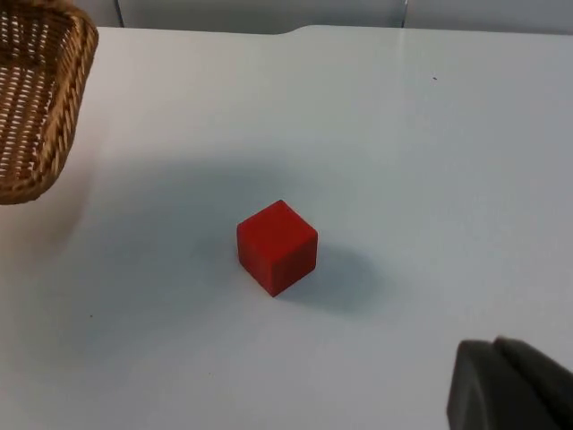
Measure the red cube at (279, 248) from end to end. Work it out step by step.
True span ≈ 6.8 cm
Endpoints: (256, 214), (299, 278)
Span in the image = √((299 − 256)² + (278 − 214)²) = 77 px
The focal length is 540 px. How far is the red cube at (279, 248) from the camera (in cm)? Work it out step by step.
Depth = focal length × true span / span in the image = 540 × 6.8 / 77 = 47.7 cm
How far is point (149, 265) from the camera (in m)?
0.492
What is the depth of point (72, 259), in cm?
49.6
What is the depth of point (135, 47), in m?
0.730
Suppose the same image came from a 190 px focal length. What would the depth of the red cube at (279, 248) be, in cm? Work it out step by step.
Depth = focal length × true span / span in the image = 190 × 6.8 / 77 = 16.8 cm
